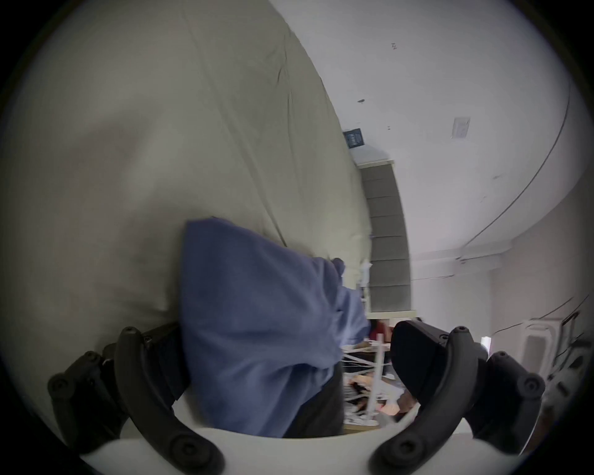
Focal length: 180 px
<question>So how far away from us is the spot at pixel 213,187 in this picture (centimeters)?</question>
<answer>9.3 centimeters</answer>
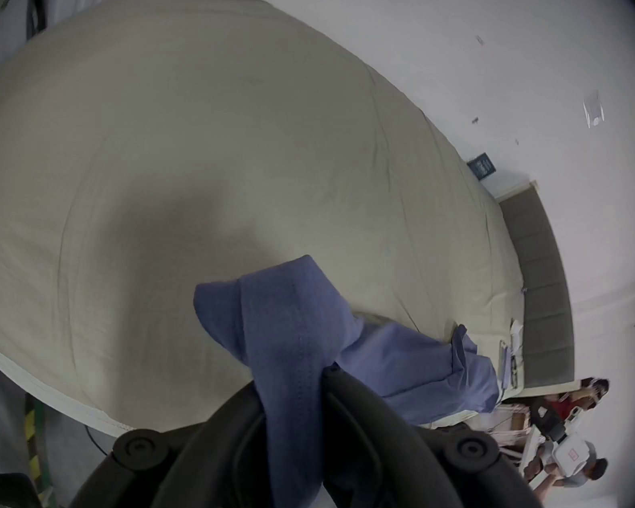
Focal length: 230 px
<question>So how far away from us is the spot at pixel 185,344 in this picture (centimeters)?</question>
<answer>16.8 centimeters</answer>
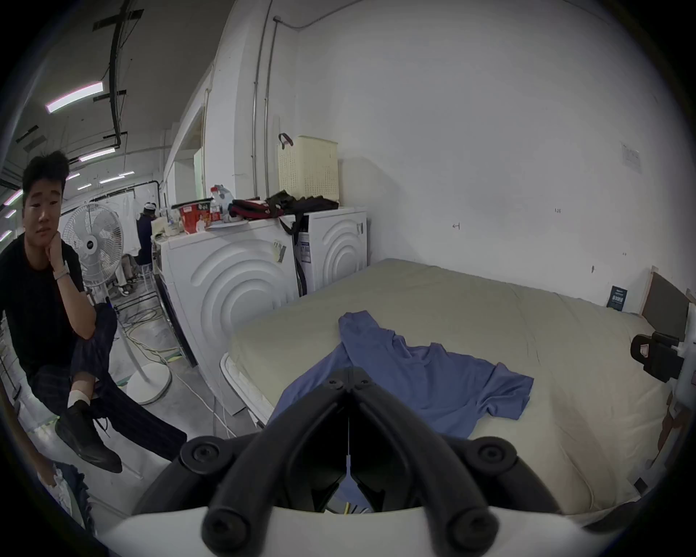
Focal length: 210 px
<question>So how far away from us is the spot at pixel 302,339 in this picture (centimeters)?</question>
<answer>57.2 centimeters</answer>
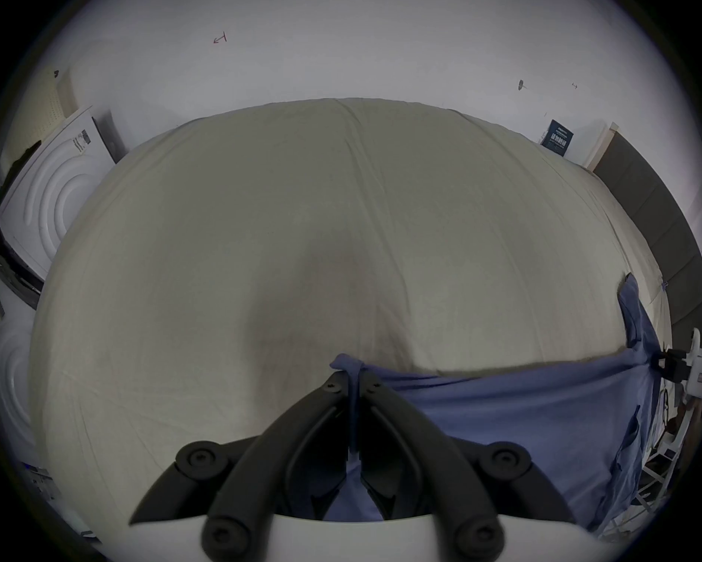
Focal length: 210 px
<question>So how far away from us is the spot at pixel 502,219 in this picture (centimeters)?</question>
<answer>21.6 centimeters</answer>
